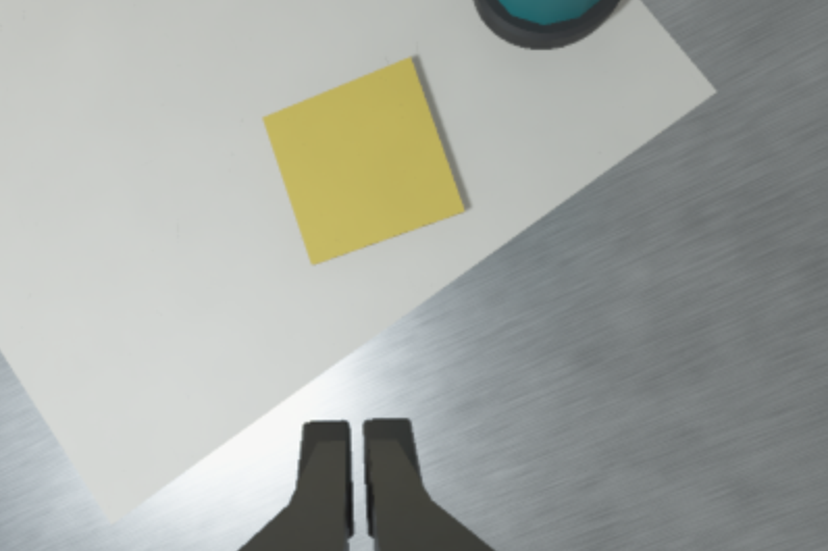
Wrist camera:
Measured left/right from the fingertips, the tile at (363, 163) sits 11 millimetres to the right.
In the gripper's forward direction, the gap from the tips to the tile at (363, 163) measures 295 millimetres.
The gap between the jaw tips and pixel (804, 319) is about 353 millimetres.
